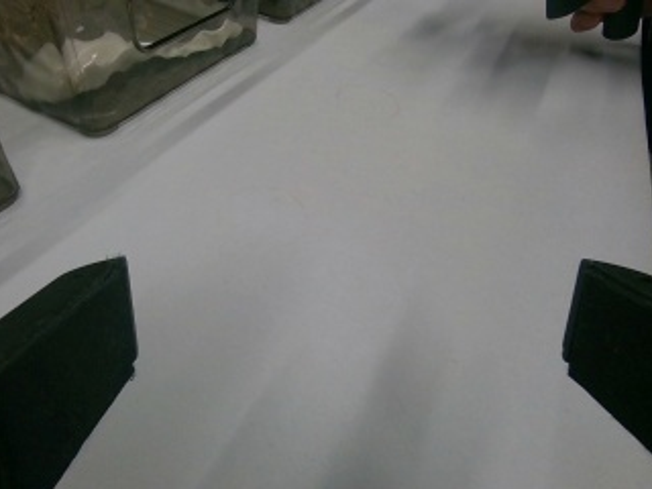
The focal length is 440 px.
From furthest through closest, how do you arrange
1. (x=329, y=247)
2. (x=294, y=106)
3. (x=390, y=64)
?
(x=390, y=64) → (x=294, y=106) → (x=329, y=247)

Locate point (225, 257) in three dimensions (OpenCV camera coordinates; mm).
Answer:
(-41, 5, 180)

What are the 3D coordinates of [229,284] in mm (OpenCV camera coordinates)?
(-38, 15, 172)

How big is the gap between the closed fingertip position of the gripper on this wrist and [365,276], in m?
0.07

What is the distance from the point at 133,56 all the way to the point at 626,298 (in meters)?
0.22

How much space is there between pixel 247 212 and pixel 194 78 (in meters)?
0.12

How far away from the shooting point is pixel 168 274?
0.17 m

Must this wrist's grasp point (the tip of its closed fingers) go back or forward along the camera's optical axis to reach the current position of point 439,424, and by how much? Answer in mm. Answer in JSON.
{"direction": "forward", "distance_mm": 34}

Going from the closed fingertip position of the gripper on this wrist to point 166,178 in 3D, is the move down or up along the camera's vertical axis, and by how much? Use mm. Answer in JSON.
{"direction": "up", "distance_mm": 39}

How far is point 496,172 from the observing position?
0.25 m

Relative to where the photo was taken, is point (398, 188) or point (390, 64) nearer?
point (398, 188)

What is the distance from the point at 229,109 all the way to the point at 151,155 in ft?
0.19

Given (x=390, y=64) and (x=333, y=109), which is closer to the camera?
(x=333, y=109)

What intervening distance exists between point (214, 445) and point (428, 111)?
0.23 meters

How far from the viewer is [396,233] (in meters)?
0.20

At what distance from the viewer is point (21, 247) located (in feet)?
0.55

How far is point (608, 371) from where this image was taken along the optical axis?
79mm

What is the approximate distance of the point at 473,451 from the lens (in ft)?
0.47

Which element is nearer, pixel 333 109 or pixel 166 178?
pixel 166 178

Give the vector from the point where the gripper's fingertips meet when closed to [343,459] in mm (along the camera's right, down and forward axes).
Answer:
(0, 58, 22)

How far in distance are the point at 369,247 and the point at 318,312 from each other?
0.04 meters

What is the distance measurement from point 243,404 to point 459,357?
0.264 ft

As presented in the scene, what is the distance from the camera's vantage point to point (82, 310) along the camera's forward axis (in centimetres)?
6.8

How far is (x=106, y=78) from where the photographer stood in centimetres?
20.2

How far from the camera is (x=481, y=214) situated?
0.726ft

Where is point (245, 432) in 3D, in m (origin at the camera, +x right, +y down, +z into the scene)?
(-0.025, 0.059, 0.136)

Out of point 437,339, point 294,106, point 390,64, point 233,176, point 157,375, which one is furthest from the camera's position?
point 390,64
